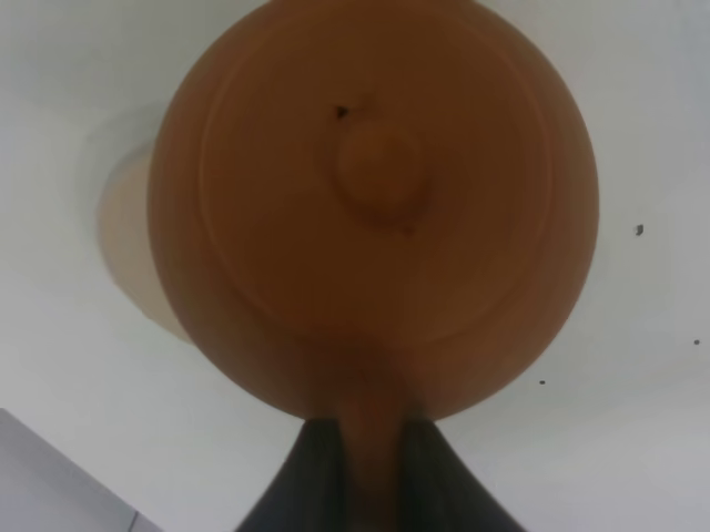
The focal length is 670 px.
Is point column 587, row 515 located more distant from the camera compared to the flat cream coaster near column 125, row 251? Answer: yes
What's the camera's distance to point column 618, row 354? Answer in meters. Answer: 0.265 meters
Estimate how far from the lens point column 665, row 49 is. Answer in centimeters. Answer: 18.1 centimeters
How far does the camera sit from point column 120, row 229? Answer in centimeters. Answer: 24.9 centimeters
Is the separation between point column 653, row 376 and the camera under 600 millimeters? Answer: yes
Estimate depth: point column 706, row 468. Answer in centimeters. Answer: 30.4 centimeters
